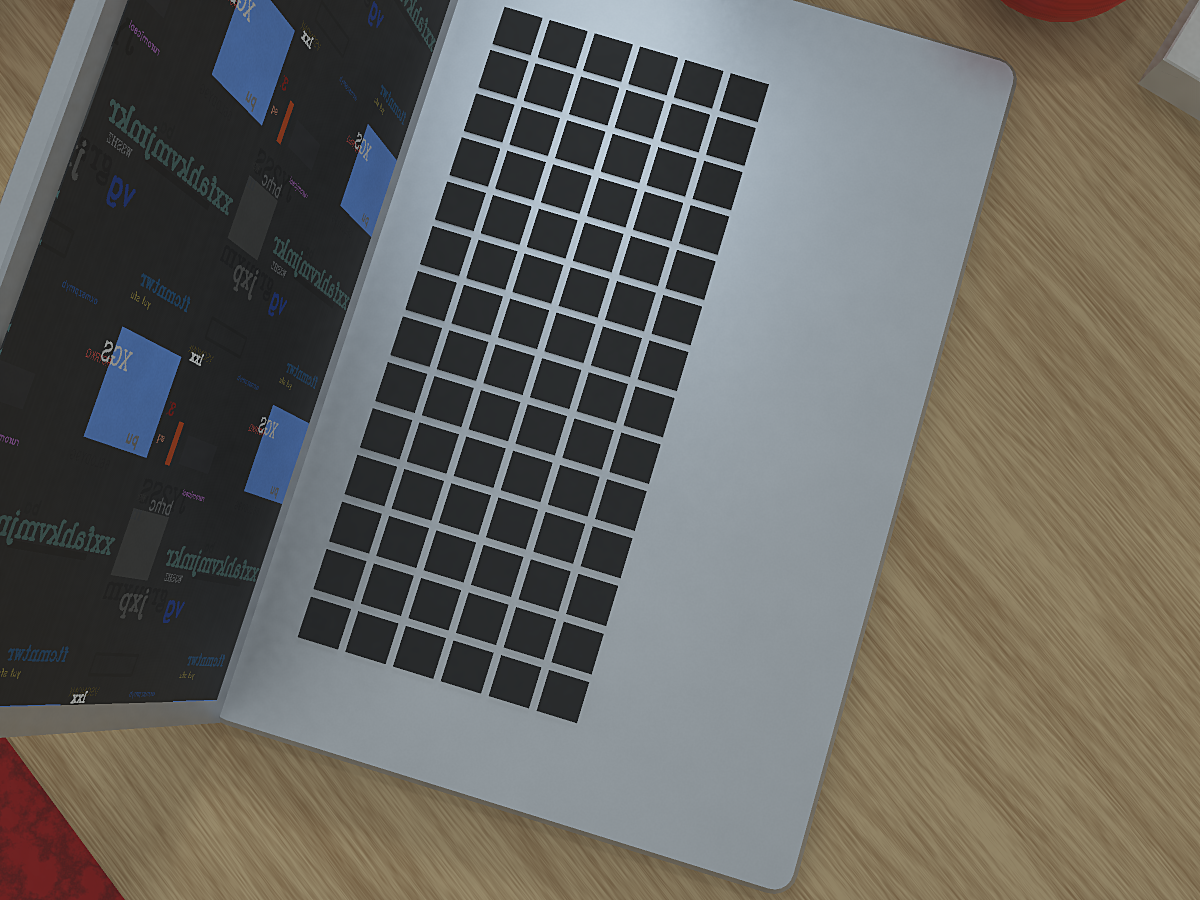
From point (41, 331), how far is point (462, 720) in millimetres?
233

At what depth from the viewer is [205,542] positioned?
46.0 cm

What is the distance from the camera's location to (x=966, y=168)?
54.0 cm

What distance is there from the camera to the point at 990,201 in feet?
1.81

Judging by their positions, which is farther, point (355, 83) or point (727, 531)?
point (727, 531)

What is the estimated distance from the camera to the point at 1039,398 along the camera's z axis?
21.30 inches

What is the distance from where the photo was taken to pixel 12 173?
12.83 inches

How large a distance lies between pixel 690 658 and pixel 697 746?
0.03m

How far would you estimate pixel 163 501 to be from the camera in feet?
1.39

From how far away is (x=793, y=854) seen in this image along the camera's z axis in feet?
1.66

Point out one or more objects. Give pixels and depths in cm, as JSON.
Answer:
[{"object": "laptop", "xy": [481, 388], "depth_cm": 52.7}]

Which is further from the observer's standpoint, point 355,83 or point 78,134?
point 355,83

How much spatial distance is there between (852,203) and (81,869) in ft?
3.34

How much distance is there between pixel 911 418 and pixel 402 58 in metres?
0.24

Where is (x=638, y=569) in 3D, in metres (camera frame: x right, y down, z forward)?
(0.015, 0.046, 0.519)

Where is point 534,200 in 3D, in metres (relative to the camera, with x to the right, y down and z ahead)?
(-0.026, -0.099, 0.537)

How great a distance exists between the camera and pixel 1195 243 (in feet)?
1.80

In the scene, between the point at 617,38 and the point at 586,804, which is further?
the point at 617,38
